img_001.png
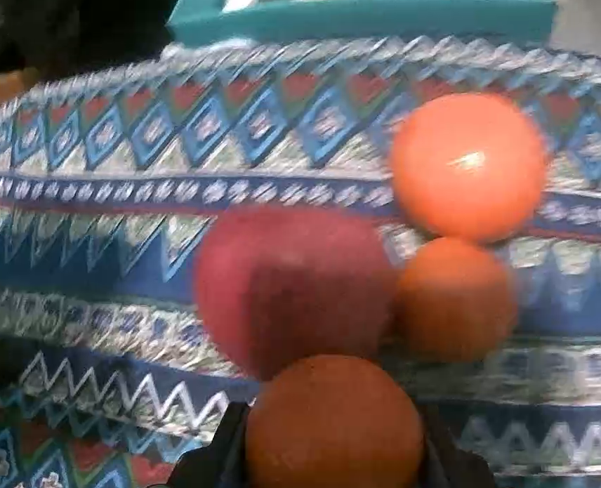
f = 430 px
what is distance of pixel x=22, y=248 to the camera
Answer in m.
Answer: roughly 0.228 metres
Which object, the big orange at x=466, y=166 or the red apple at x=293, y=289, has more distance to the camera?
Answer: the big orange
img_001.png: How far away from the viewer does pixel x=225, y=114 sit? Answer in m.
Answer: roughly 0.239 metres
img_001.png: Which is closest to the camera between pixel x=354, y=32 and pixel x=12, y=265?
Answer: pixel x=12, y=265
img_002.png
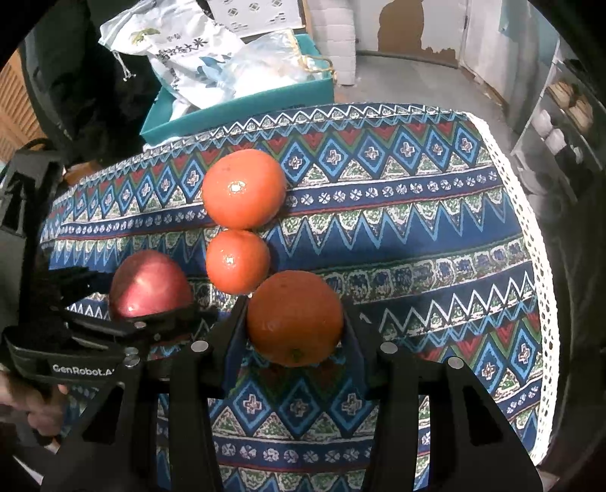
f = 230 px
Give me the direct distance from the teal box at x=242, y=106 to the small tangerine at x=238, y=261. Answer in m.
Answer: roughly 0.287 metres
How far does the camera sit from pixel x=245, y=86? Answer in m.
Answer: roughly 0.329 metres
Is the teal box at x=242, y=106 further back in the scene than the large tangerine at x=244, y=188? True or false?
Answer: true
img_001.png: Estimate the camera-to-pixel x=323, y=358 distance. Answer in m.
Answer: roughly 0.109 metres
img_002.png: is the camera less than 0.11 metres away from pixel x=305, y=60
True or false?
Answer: false
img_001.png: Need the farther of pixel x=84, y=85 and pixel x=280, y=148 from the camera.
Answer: pixel x=84, y=85
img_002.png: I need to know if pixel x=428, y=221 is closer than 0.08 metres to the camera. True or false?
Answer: false
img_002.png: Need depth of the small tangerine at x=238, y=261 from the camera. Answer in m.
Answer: roughly 0.146 metres
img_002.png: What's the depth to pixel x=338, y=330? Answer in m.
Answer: roughly 0.098 metres
